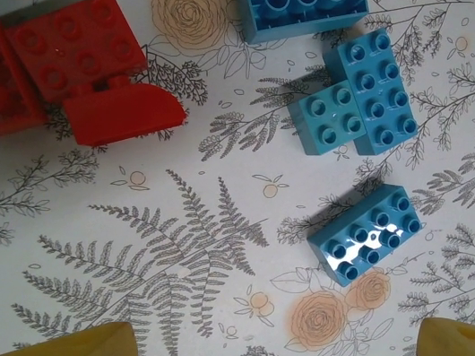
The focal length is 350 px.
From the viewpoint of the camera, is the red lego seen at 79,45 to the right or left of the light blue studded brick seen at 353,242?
left
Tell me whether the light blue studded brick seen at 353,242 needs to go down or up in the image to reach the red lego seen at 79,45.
up
